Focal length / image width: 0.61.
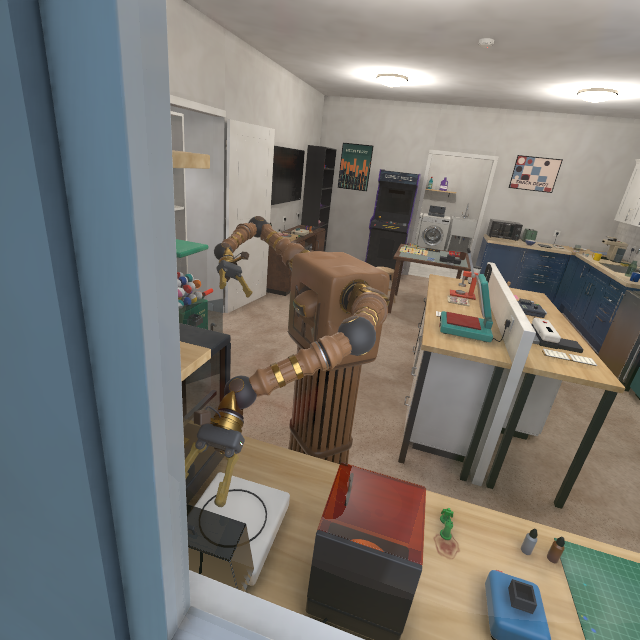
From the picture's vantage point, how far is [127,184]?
0.271 meters

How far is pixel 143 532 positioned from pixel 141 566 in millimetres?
59

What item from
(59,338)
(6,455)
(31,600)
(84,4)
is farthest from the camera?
(31,600)

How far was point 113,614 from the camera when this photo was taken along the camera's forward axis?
46.0 cm

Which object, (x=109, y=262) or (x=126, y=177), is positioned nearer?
(x=126, y=177)

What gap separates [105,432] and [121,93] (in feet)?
0.971

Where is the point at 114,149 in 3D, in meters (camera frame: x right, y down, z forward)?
(-0.142, -0.118, 0.264)

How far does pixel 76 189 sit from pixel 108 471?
27.7 centimetres

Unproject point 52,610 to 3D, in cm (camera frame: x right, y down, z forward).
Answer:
(-34.7, 37.7, 49.6)

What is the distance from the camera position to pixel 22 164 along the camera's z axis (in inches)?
10.48

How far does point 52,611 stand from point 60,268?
486 mm

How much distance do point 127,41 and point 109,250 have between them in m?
0.140

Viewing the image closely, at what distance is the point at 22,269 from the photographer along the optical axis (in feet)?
0.987

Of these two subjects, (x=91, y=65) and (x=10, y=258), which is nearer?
(x=91, y=65)

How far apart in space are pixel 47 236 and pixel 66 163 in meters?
0.055

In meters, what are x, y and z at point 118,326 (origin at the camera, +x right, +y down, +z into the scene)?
(-0.169, 0.005, 0.320)

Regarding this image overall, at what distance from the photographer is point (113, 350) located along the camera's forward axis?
0.331 metres

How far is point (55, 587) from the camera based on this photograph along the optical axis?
472 mm

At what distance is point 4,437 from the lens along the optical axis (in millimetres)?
390

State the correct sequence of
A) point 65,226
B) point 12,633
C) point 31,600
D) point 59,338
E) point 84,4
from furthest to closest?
point 12,633
point 31,600
point 59,338
point 65,226
point 84,4

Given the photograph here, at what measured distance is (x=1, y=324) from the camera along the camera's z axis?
13.02 inches

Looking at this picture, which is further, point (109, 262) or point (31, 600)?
point (31, 600)

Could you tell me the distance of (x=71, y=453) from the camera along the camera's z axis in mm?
367
